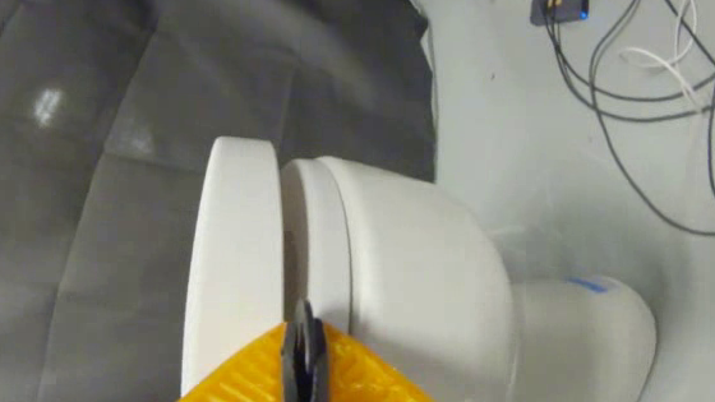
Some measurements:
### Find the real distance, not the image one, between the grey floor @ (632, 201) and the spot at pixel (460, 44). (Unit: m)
~0.594 meters

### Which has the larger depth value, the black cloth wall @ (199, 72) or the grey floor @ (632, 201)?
the black cloth wall

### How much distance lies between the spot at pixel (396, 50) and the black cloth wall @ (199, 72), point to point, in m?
~0.484 meters

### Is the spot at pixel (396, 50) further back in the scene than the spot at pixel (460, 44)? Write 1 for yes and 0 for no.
1

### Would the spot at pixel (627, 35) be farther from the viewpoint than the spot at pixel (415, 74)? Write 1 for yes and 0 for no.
0

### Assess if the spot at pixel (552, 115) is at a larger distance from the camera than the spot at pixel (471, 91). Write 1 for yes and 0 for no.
0

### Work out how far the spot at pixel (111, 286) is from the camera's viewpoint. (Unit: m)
~0.620 meters

